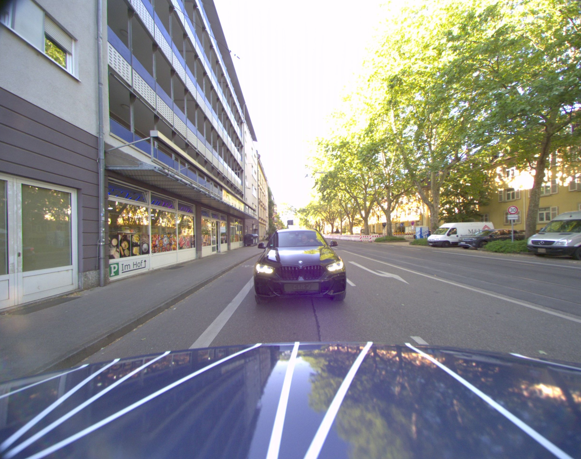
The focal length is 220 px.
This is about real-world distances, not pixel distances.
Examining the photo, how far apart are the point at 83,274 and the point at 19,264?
1187 millimetres

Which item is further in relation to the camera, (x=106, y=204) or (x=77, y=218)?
(x=106, y=204)

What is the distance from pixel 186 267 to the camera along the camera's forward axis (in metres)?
10.2

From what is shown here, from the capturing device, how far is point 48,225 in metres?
4.82

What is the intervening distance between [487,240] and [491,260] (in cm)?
781

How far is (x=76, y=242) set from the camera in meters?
5.26

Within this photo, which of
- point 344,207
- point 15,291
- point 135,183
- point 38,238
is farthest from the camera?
point 344,207

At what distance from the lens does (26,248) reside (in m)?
4.41

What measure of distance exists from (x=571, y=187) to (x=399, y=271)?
26604 millimetres

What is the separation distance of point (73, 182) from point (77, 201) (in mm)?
442

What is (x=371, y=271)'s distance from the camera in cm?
874

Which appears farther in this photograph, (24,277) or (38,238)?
(38,238)

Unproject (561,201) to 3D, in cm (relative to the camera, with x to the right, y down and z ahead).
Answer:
(2778, -280, 2115)

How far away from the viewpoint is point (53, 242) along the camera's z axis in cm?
491

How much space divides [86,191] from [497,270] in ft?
45.0

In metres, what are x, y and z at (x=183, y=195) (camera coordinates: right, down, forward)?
(-4.35, -1.40, 9.06)

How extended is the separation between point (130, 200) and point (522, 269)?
15.5 m

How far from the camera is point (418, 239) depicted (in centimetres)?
2430

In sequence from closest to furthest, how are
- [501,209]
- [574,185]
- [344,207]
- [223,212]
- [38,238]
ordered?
[38,238], [223,212], [574,185], [501,209], [344,207]

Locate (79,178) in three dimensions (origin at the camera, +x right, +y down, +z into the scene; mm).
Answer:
(-5013, -1199, 5354)

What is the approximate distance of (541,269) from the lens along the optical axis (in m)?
8.26

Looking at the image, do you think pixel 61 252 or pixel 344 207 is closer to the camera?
pixel 61 252

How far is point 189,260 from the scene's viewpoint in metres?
11.3
